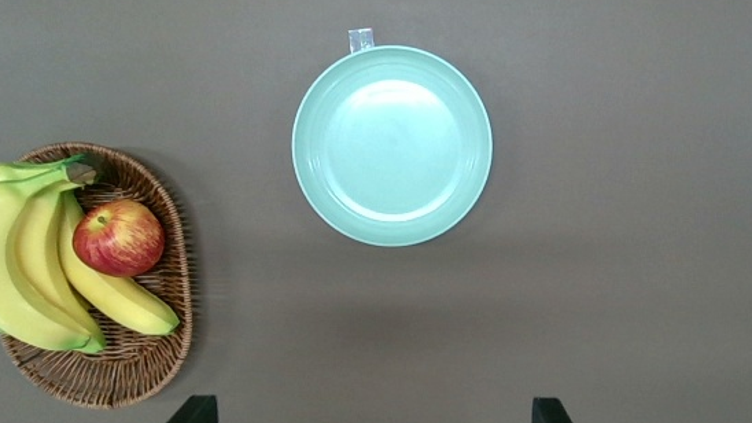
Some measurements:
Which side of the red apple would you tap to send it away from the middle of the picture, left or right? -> right
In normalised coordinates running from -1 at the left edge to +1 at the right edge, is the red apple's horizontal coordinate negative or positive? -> negative
